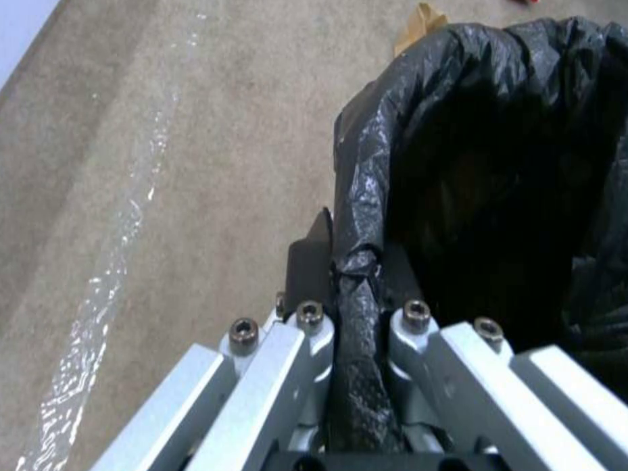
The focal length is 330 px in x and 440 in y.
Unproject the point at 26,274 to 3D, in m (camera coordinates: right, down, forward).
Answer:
(-0.396, 0.040, 0.446)

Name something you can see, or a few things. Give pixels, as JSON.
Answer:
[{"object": "brown paper bag", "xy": [420, 24]}, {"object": "crinkly black bag", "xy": [474, 142]}]

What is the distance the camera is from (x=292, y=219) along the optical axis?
557 mm

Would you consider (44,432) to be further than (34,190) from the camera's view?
No

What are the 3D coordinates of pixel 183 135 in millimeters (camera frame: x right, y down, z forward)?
(-225, -130, 570)

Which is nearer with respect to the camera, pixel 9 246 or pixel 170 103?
pixel 9 246

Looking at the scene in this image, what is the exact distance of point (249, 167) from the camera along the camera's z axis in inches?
22.66

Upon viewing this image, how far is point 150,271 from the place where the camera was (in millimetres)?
482

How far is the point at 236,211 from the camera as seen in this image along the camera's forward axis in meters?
0.542

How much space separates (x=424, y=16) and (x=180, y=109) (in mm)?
526

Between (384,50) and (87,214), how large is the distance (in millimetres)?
638

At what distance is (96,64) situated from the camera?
1.913 feet

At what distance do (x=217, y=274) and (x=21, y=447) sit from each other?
0.272 meters

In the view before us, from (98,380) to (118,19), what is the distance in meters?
0.507

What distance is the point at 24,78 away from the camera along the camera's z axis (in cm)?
54.3

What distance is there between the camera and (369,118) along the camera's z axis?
0.451ft

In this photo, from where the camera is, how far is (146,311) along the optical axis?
0.462m

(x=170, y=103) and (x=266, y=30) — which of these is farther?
(x=266, y=30)
